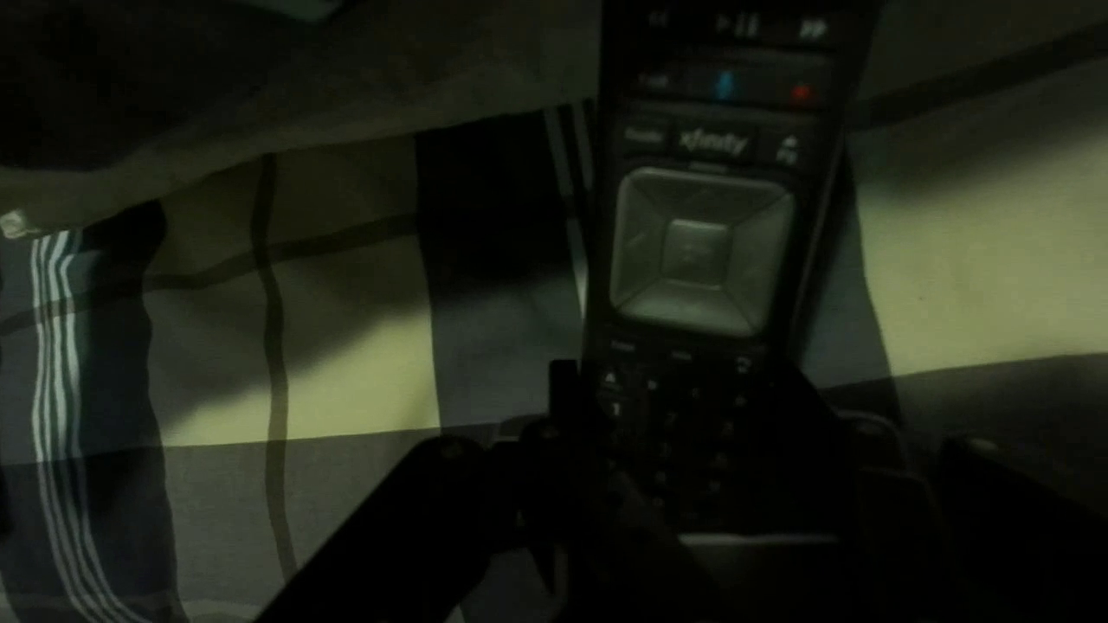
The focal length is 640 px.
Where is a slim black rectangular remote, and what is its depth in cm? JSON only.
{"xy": [729, 74], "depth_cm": 11.1}
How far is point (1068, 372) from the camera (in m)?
0.164
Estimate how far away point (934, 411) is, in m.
0.177
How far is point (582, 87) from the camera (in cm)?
20.0
